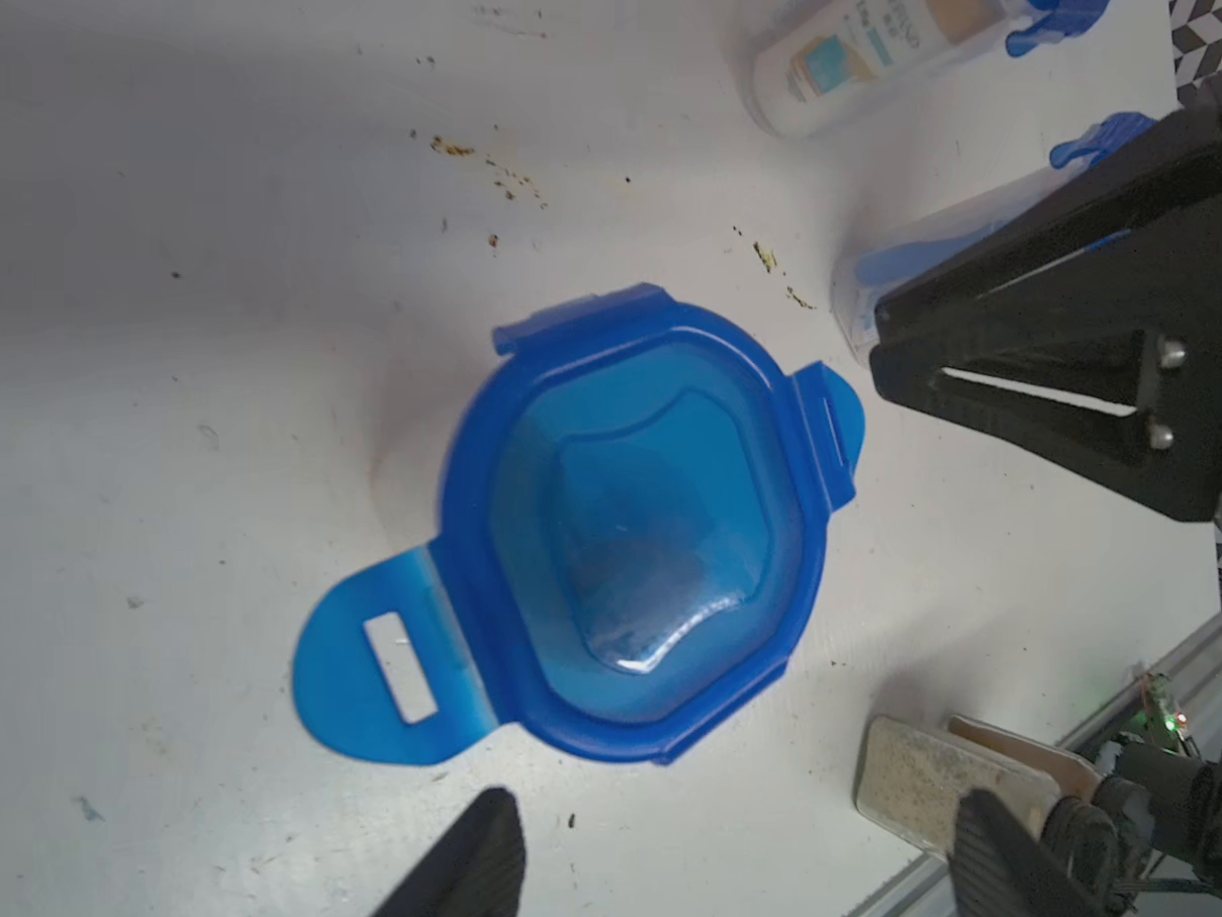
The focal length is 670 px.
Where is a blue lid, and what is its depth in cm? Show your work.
Position in the image: (602, 600)
Endpoints: (445, 471), (770, 681)
Size in the image = √((770 - 445)² + (681 - 471)²) = 387 px
Real size ≈ 8.4 cm
Depth = focal length × real size / size in the image = 670 × 8.4 / 387 = 14.5 cm
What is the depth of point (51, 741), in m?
0.193
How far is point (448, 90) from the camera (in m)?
0.261
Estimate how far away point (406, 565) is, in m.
0.121
